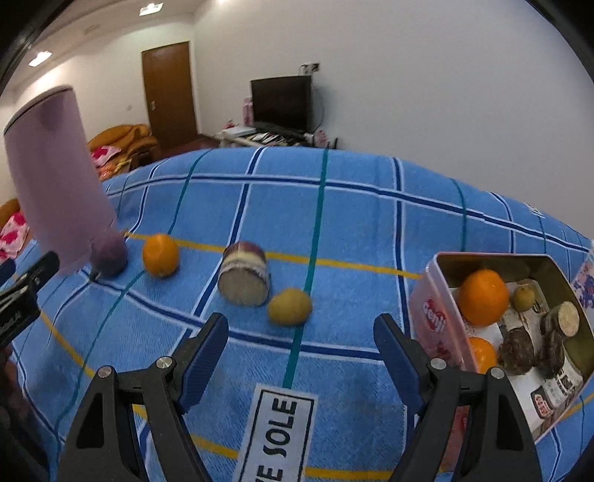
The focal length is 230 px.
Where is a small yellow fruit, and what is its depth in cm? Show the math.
Location: (290, 306)
Opposite edges: (267, 307), (312, 307)
Size in the image = 312 − 267 = 45 px
Real size ≈ 3.0 cm
Depth = focal length × real size ÷ size in the image = 230 × 3.0 ÷ 45 = 15.3 cm
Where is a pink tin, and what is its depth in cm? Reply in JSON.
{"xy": [433, 315], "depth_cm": 12.7}
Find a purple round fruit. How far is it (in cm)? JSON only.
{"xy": [108, 253], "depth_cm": 16.4}
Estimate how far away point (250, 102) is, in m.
1.849
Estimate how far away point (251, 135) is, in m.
1.785
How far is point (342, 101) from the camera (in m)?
1.246
